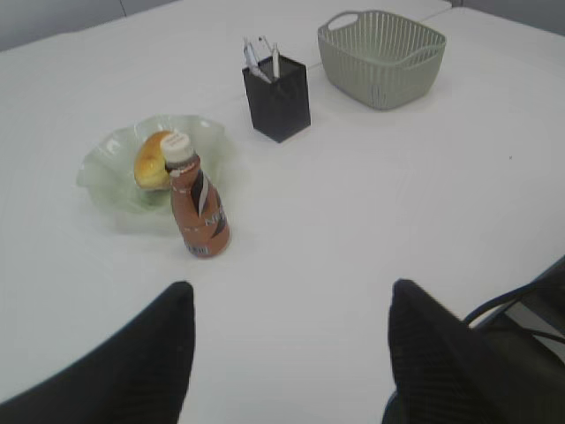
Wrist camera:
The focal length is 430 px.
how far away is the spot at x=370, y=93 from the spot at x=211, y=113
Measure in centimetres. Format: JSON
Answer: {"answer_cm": 28.2}
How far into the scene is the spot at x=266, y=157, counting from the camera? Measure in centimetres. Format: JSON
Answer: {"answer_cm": 67.4}
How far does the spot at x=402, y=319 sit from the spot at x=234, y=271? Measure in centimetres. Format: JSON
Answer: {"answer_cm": 42.6}
